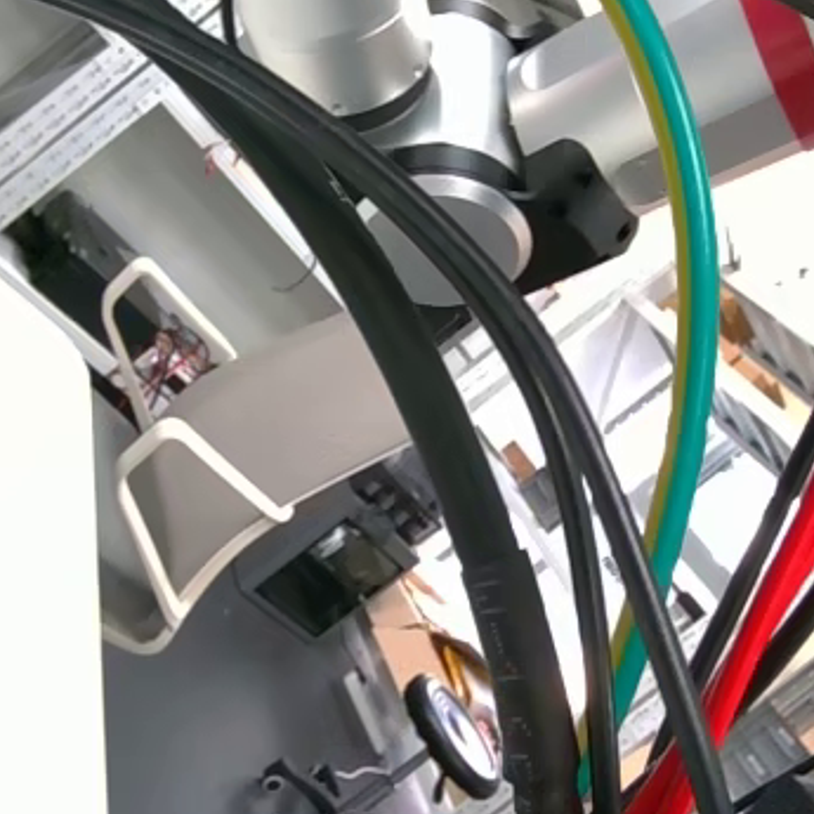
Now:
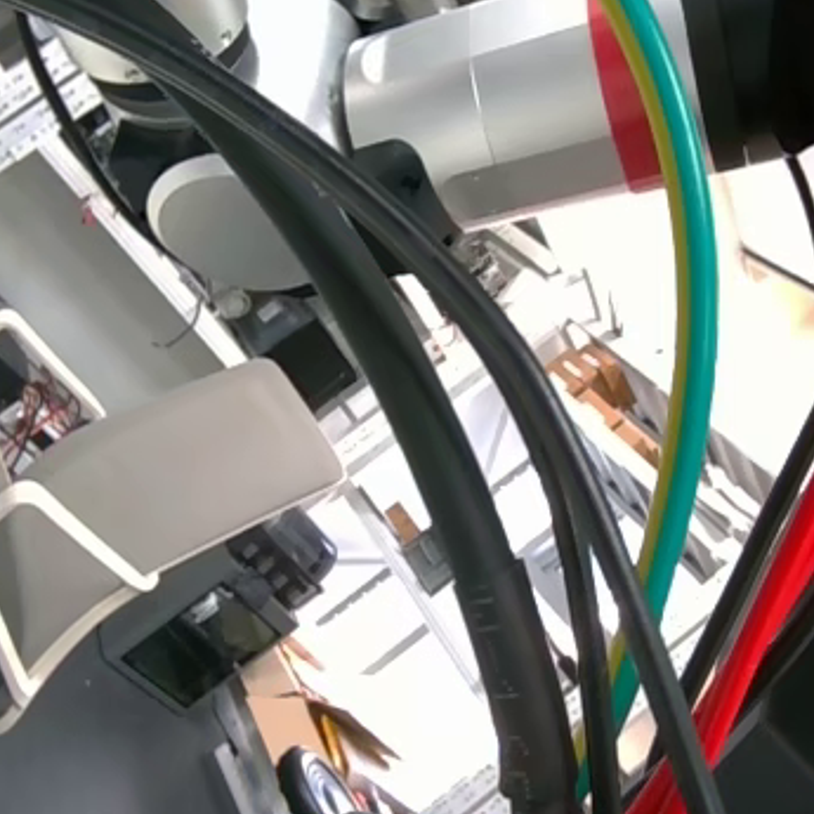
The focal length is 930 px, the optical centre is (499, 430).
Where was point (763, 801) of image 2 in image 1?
out of view
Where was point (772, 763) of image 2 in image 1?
out of view
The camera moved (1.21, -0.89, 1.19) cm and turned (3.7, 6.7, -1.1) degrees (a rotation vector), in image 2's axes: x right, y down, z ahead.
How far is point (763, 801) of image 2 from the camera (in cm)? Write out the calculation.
Match in image 1: out of view, so can't triangulate
Depth by eye ~ 19.1 cm
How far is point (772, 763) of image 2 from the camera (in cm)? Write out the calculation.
Match in image 1: out of view, so can't triangulate
Depth by eye ~ 18.2 cm
